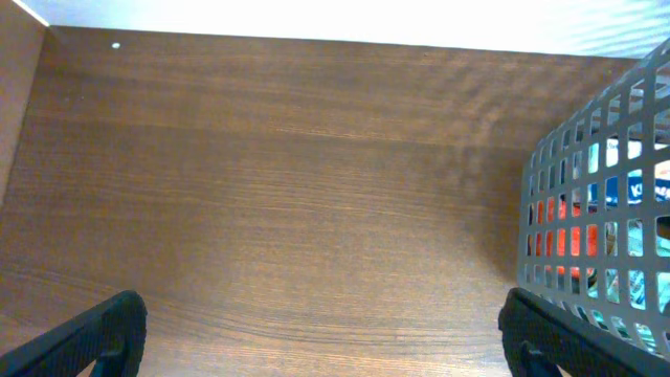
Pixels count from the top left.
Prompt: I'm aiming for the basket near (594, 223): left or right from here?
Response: right

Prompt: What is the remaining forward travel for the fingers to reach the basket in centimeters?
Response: 16.7

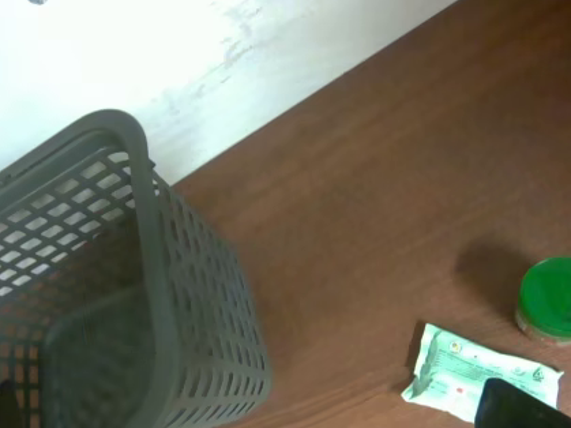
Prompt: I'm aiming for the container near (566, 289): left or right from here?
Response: right

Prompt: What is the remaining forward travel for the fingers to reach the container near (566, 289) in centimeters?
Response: 24.7

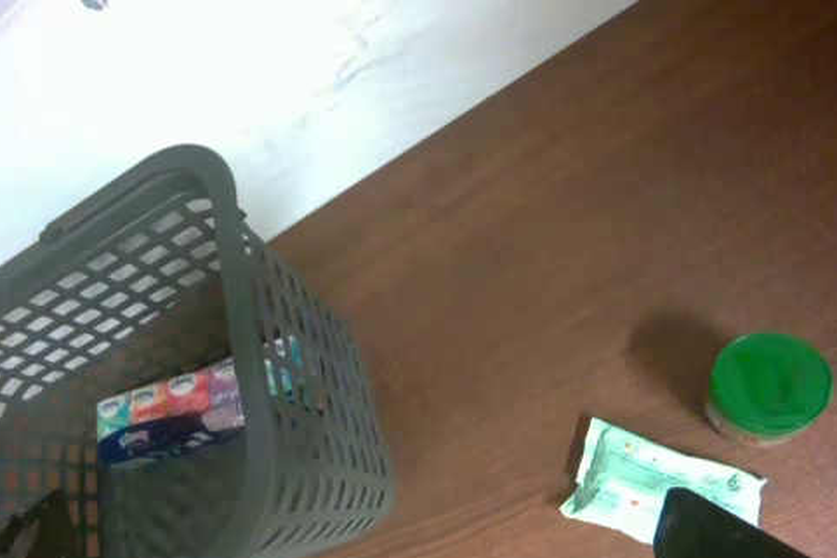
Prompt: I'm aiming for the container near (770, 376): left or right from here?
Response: right

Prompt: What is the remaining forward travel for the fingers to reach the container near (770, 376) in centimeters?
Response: 24.6

